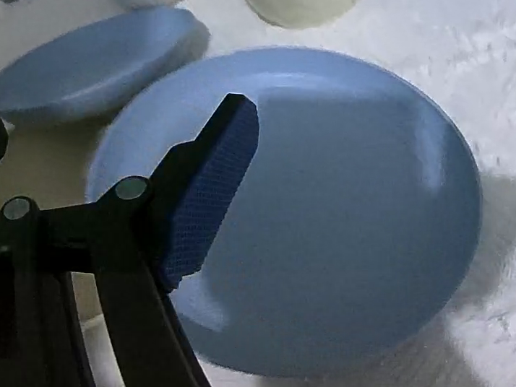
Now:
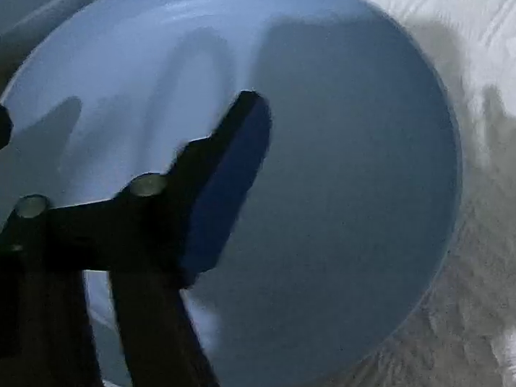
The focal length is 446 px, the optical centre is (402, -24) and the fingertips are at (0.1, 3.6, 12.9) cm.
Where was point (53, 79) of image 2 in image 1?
[133, 147]
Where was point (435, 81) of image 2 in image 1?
[457, 142]
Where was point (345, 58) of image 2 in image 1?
[389, 125]
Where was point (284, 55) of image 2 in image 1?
[338, 122]
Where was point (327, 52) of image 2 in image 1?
[371, 121]
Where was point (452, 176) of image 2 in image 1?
[475, 207]
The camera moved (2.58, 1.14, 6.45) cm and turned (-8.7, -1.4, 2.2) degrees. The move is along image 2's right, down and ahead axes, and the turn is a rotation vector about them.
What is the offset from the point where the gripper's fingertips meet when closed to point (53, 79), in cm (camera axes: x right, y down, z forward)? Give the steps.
In image 1: (133, 147)
Lens distortion: too large to triangulate
Depth by eye: about 15.4 cm
Right of the camera: about -16.1 cm
Down from the camera: about 4.7 cm
From the fingertips = (right, down, depth) - fingertips = (-16.1, 4.7, 15.4) - (0.1, 3.6, 12.9) = (-16.2, 1.1, 2.5) cm
Would the fingertips close on that exact spot? no
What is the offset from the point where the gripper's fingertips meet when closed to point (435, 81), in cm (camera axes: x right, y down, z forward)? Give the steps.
In image 1: (457, 142)
Lens distortion: too large to triangulate
Depth by eye: about 16.5 cm
Right of the camera = (x - centre x) * depth / focal length = (435 - 402) * 16.5 / 446 = 1.2 cm
Down from the camera = (y - centre y) * depth / focal length = (81 - (-24)) * 16.5 / 446 = 3.9 cm
From the fingertips = (right, down, depth) - fingertips = (1.2, 3.9, 16.5) - (0.1, 3.6, 12.9) = (1.1, 0.3, 3.6) cm
Would the fingertips close on that exact spot? no
